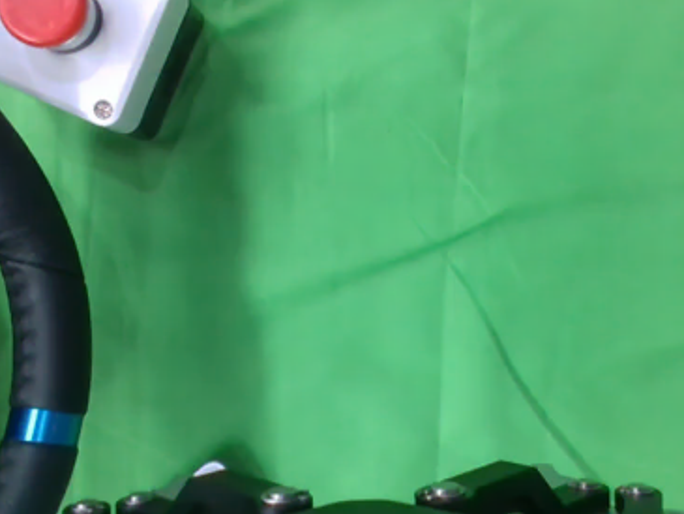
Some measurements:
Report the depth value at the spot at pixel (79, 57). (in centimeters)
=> 35.9 cm
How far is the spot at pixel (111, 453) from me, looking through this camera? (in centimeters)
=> 43.3 cm
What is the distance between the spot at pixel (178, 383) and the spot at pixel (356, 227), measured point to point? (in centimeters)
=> 11.9 cm
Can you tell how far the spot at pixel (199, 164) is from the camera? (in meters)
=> 0.427 m
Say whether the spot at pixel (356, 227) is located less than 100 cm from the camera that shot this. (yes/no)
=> yes
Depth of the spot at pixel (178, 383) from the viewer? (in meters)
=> 0.431 m
